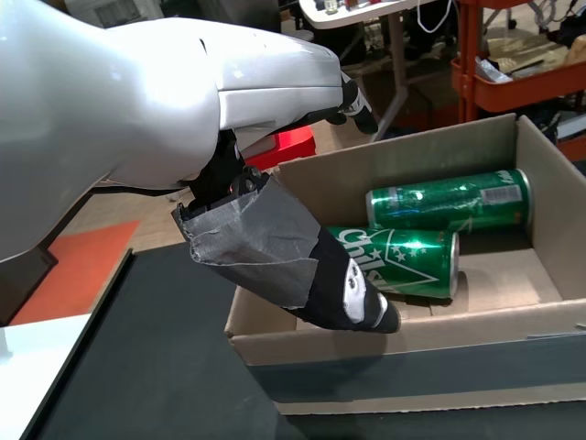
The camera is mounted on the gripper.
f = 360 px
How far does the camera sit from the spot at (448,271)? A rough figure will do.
0.35 m.
